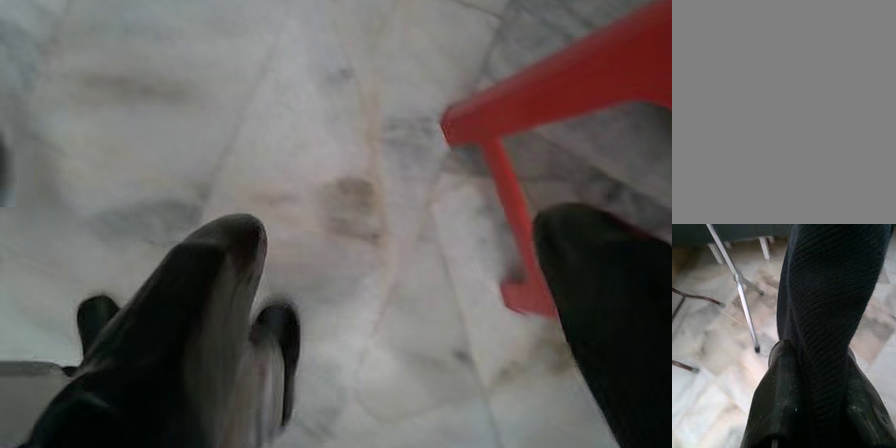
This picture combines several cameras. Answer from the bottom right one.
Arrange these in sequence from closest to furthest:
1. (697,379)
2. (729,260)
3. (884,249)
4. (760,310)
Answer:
(884,249) → (729,260) → (697,379) → (760,310)

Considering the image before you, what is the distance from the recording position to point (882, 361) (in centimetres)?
82.0

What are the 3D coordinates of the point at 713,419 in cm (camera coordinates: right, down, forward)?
(-30.1, 35.8, 83.2)

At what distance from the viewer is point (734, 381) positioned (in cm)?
90.4

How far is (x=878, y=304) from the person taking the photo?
980 mm

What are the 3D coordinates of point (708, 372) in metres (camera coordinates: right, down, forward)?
(-0.373, 0.181, 0.958)

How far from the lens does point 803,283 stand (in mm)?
61

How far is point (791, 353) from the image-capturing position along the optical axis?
70 millimetres

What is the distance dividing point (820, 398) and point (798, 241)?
0.05 meters

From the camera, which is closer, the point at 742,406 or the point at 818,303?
the point at 818,303

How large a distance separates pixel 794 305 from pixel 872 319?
987mm

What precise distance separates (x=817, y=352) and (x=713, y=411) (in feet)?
2.99

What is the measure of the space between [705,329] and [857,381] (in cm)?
117.9

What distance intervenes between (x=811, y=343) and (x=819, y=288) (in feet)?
0.06

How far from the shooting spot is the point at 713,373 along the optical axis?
0.95 metres

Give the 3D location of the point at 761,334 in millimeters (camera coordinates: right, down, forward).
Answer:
(-117, -9, 1022)

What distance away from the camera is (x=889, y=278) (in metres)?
1.07

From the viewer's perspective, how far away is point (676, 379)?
975 mm

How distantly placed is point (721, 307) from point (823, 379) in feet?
4.08

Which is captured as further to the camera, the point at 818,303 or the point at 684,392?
the point at 684,392

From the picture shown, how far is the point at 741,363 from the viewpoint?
94.7 cm

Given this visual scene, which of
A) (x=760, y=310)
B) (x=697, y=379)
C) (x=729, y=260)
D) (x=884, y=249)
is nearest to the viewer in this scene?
(x=884, y=249)

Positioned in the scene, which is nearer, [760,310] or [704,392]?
[704,392]
